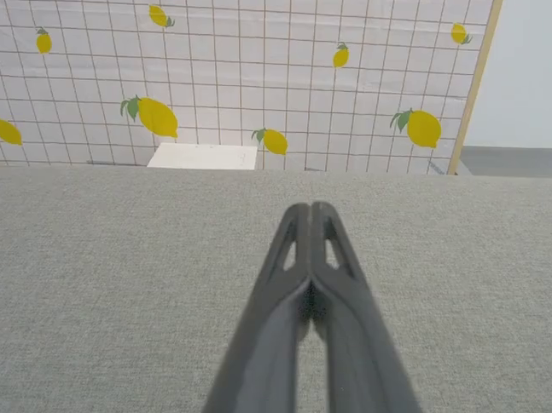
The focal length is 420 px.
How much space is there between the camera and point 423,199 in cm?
40.2

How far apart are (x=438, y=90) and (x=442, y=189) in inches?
21.77

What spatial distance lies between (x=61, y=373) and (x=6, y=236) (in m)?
0.166

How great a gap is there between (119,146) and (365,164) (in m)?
0.580

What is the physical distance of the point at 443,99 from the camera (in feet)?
2.956

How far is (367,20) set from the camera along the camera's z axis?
0.814 meters

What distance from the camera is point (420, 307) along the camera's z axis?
0.283 m

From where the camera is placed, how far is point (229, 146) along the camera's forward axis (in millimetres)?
975

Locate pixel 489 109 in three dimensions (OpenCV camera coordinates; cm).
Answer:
(57.3, -26.3, 109.6)

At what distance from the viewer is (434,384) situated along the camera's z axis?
236 mm

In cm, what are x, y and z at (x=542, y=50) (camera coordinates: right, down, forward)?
(66.8, -39.4, 100.4)

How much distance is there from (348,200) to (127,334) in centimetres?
22.5

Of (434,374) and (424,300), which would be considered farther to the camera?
(424,300)

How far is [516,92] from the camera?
106.8 centimetres

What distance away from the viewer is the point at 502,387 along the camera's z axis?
0.772 feet

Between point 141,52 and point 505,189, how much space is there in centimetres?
73.6

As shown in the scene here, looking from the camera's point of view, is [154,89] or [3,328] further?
[154,89]

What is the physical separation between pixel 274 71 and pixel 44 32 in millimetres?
465

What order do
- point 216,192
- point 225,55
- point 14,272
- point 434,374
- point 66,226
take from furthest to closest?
point 225,55, point 216,192, point 66,226, point 14,272, point 434,374

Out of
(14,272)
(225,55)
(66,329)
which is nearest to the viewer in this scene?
(66,329)

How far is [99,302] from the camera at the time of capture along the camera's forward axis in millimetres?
285

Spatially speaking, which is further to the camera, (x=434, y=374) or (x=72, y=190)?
(x=72, y=190)

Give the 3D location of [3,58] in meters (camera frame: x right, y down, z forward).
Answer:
(-0.564, -0.308, 0.863)
